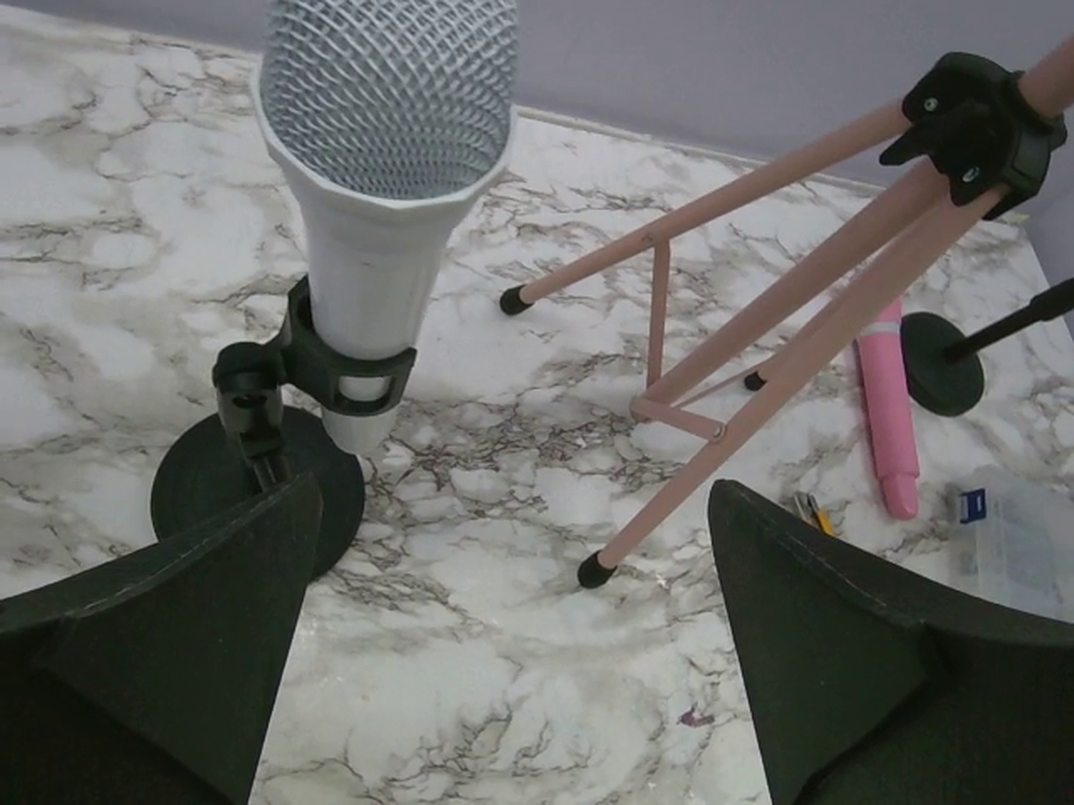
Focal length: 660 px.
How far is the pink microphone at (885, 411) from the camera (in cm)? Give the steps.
True size ≈ 3.4 cm
Opposite edges: (868, 413), (909, 409)
Size in pixels = √((909 - 868)² + (413 - 409)²) = 41 px
Depth = focal length · true size / size in pixels = 660 · 3.4 / 41 = 54.7 cm
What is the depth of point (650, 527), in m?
0.386
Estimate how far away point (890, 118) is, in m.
0.253
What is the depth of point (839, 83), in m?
0.609
